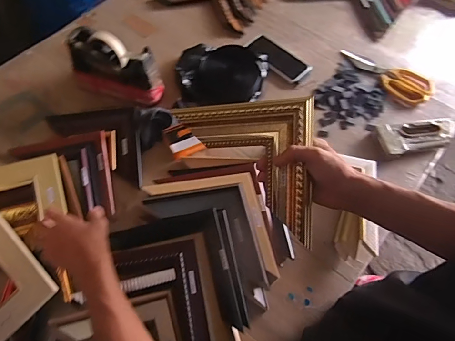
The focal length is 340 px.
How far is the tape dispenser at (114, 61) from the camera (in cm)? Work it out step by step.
Edge pixels: (68, 49), (163, 81)
True size: about 22.1 cm
Apparent size = sqrt((163 - 68)^2 + (81 - 49)^2) = 100 px
Depth = focal length * true size / apparent size = 340 * 22.1 / 100 = 75.1 cm
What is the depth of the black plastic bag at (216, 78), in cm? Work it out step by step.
Edge pixels: (175, 72), (267, 72)
True size: about 21.7 cm
Apparent size = 267 - 175 = 92 px
Depth = focal length * true size / apparent size = 340 * 21.7 / 92 = 80.2 cm
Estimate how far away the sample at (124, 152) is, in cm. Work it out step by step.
Edge pixels: (47, 123), (138, 123)
True size: about 18.8 cm
Apparent size = 138 - 47 = 91 px
Depth = focal length * true size / apparent size = 340 * 18.8 / 91 = 70.2 cm
